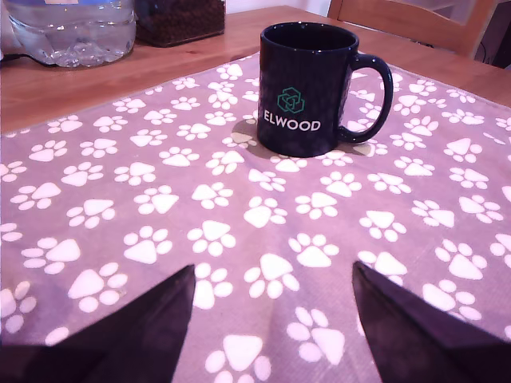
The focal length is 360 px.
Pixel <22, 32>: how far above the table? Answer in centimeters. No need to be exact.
4 centimetres
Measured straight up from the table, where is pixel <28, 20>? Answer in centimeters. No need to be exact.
6 centimetres
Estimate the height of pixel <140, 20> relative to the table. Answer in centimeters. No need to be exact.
3 centimetres
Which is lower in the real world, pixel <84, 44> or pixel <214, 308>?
Pixel <214, 308>
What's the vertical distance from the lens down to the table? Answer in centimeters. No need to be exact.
18 centimetres
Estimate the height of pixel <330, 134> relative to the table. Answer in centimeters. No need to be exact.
2 centimetres
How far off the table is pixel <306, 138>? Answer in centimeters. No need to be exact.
2 centimetres
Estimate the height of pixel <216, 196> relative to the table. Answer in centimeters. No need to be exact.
0 centimetres
